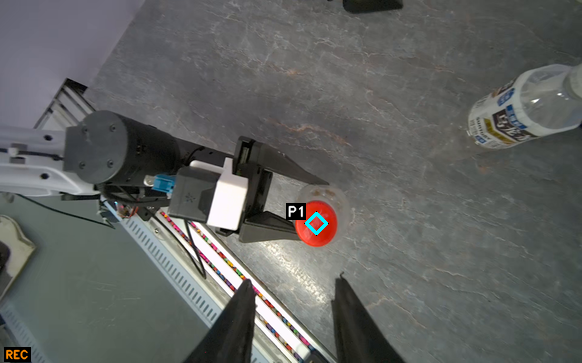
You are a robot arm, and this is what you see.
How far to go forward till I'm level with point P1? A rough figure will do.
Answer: 5 centimetres.
